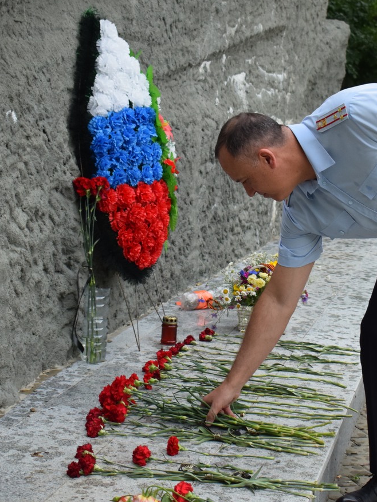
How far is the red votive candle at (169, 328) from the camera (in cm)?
470.3
